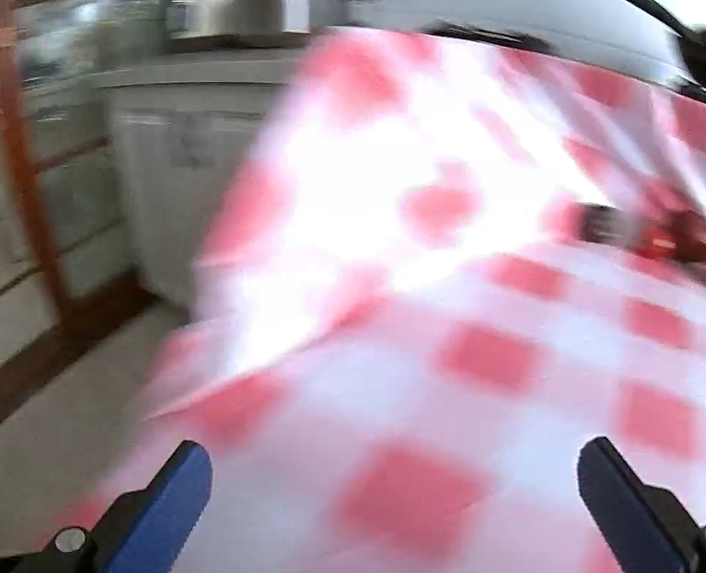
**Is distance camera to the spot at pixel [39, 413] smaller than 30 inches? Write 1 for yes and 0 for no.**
0

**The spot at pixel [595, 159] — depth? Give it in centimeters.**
44.1

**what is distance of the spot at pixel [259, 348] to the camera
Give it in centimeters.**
23.4

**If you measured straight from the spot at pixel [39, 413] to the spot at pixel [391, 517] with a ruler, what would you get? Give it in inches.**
51.6

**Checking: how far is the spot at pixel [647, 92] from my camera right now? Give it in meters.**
0.376

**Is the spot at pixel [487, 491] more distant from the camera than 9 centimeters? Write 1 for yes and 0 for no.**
1

